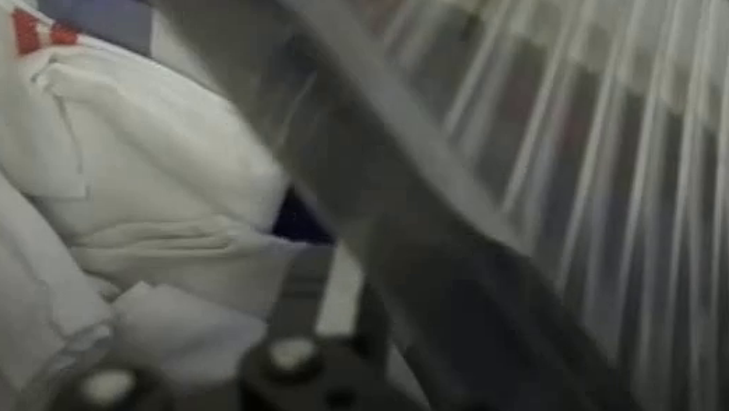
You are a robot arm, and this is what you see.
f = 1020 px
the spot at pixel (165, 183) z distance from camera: 37.8 centimeters
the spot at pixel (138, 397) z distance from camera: 11.2 centimeters
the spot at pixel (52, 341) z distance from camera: 37.2 centimeters
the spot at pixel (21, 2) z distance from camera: 36.8 centimeters
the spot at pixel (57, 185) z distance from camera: 38.6 centimeters
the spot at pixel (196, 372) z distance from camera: 38.9 centimeters
